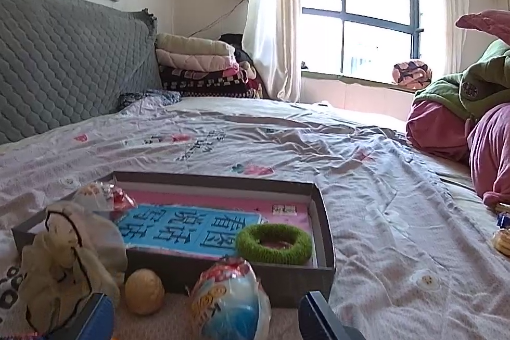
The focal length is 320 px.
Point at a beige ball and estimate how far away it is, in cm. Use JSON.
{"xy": [144, 291], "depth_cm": 22.0}
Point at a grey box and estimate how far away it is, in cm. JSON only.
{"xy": [323, 214], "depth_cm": 32.4}
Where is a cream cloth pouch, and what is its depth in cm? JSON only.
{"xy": [67, 261], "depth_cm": 22.9}
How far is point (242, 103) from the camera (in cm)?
159.8
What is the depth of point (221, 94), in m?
1.981
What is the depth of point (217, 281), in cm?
18.8
